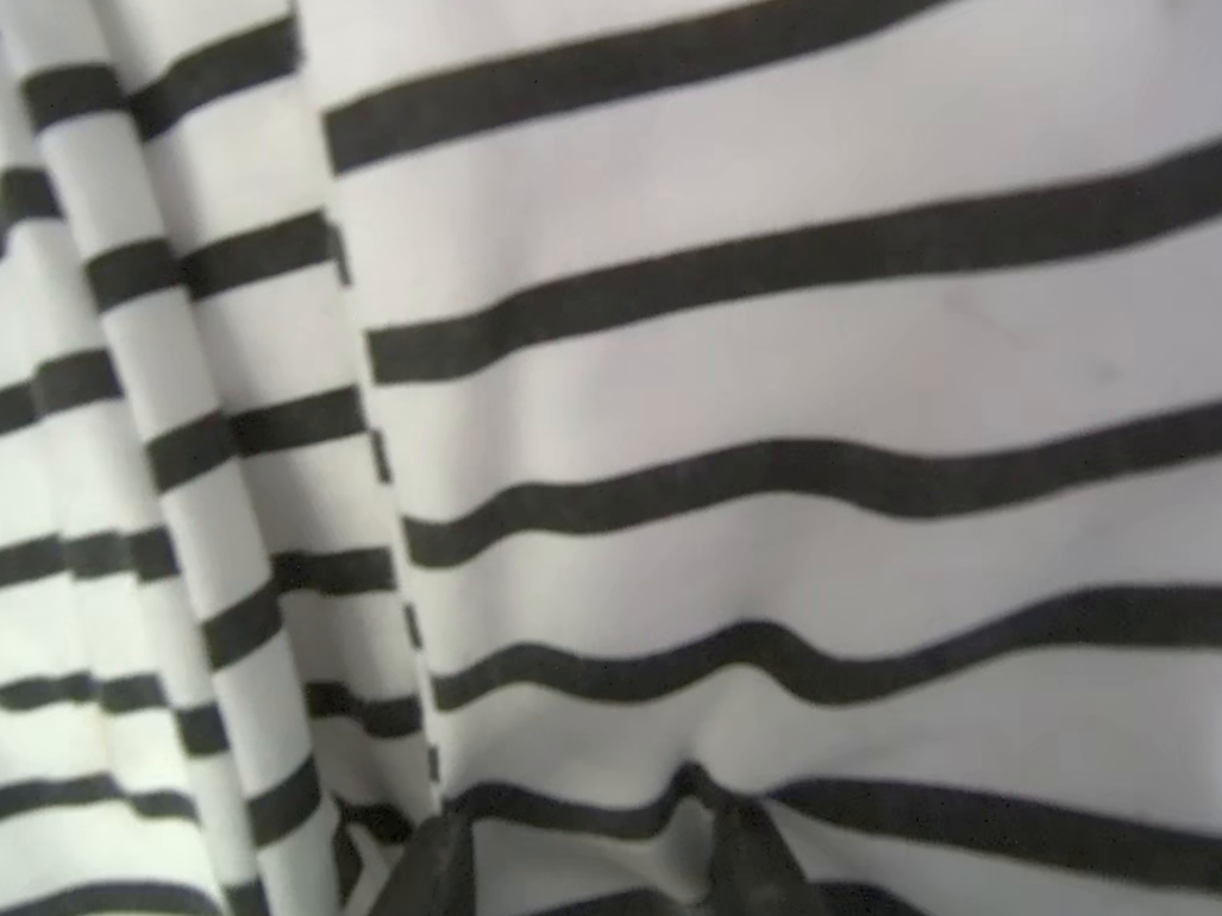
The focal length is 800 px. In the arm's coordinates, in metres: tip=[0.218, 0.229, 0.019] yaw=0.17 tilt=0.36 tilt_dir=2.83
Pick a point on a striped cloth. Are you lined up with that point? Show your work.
Striped cloth: pixel (453, 236)
Where the gripper would land: (580, 853)
Gap right in the image ≈ -0.012 m
Gap up in the image ≈ 0.067 m
Image right, in the arm's axes = (cos(yaw), sin(yaw)) = (cos(0.17), sin(0.17)) = (0.986, 0.169)
Image up, in the arm's axes = (-sin(yaw), cos(yaw)) = (-0.169, 0.986)
Move = gap right × image right + gap up × image up = -0.012 × (0.986, 0.169) + 0.067 × (-0.169, 0.986) = (-0.023, 0.064) m
Goal = tip + move = (0.218, 0.229) + (-0.023, 0.064) = (0.195, 0.293) m
Length of the move = √((-0.023)² + 0.064²) = 0.068 m
Lined up (within 0.02 m)? 0.068 ≥ 0.02, so no
